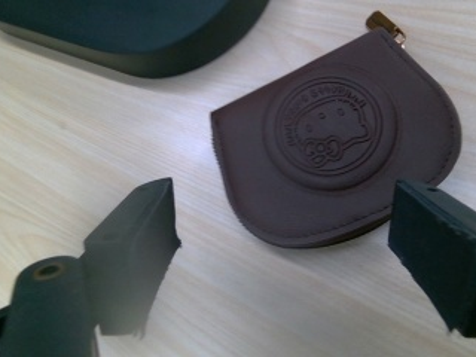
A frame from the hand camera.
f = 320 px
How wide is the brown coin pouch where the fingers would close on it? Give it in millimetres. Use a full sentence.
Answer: A grasp on the brown coin pouch requires a jaw opening of about 105 mm.
